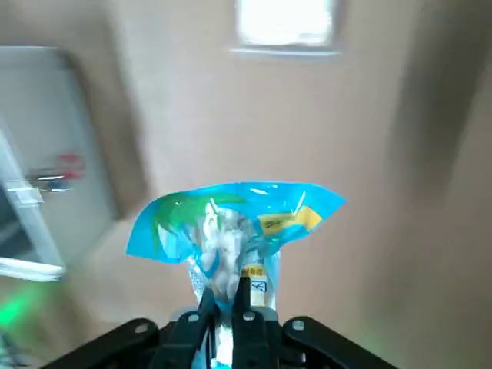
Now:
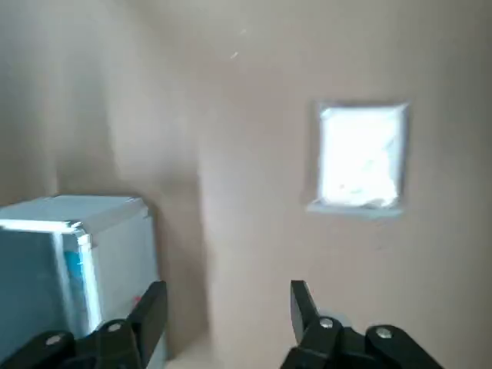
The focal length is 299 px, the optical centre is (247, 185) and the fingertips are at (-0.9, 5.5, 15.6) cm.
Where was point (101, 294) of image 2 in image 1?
[14, 148]
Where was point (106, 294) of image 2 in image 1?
[21, 148]
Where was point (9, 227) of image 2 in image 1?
out of view
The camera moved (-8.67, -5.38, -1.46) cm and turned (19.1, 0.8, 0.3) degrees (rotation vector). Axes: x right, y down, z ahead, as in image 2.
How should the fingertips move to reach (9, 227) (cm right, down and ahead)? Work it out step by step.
Same point in image 1: out of view, so can't triangulate
Depth ≈ 29.0 cm
Right of the camera ≈ -23.3 cm
Down from the camera ≈ 4.1 cm
Offset = (right, down, depth) - fingertips = (-23.3, 4.1, 29.0) - (-0.9, 5.5, 15.6) = (-22.4, -1.4, 13.4) cm
Is that point where the fingertips would close? no
